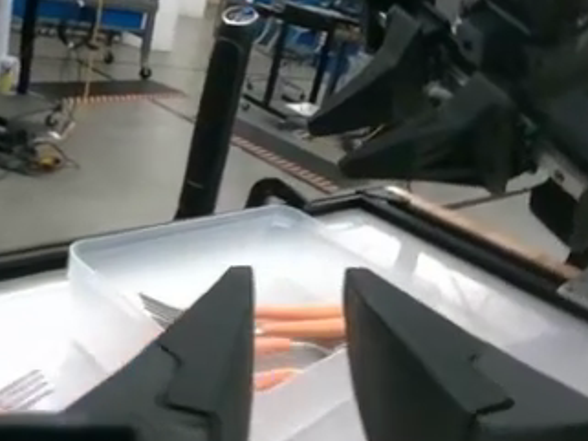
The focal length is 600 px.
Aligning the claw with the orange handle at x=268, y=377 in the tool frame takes 0.4 centimetres right and 22.3 centimetres down.
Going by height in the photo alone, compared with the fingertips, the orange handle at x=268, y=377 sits lower.
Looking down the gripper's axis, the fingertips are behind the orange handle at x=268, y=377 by 26.4 centimetres.
